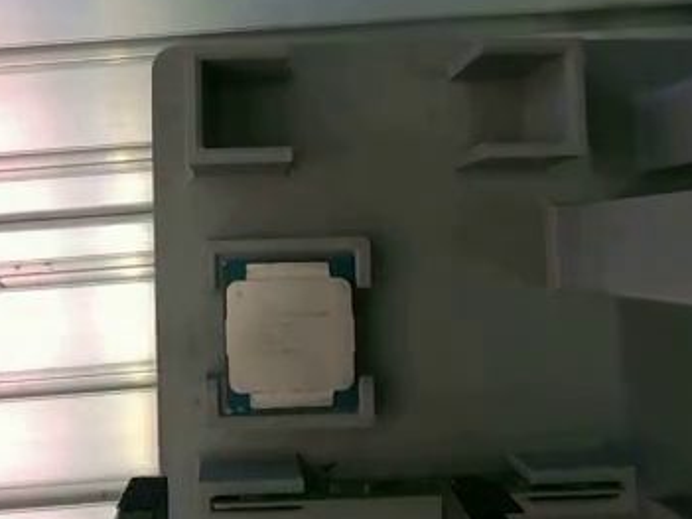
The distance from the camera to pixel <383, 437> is 28.7 centimetres.
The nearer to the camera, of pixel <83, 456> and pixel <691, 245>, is pixel <691, 245>.
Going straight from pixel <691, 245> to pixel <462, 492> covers 9.2 centimetres.
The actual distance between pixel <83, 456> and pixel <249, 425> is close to 6.4 centimetres.
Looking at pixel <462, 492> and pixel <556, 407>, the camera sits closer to pixel <462, 492>.
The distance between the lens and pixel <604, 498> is 27.5 centimetres.
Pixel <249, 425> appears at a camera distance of 26.9 centimetres.
